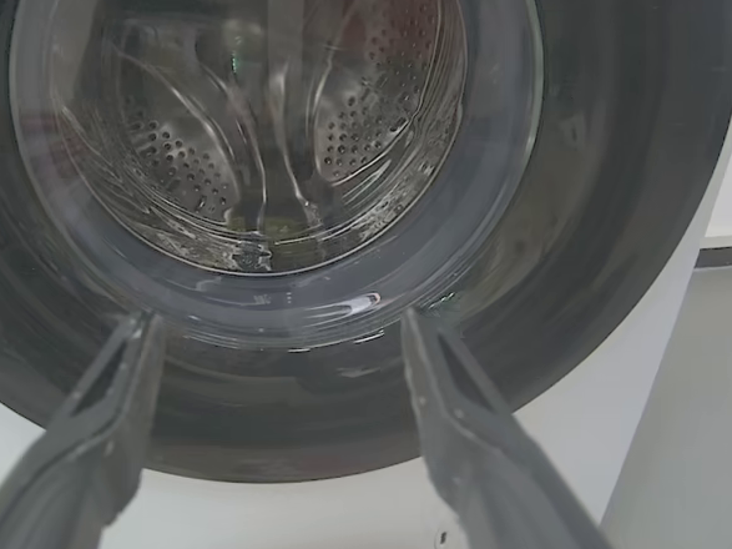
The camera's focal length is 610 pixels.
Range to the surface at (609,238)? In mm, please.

389 millimetres.

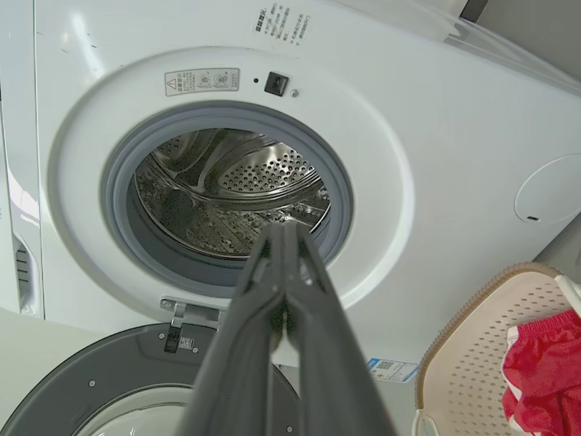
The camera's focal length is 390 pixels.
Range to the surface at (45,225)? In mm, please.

527 millimetres.

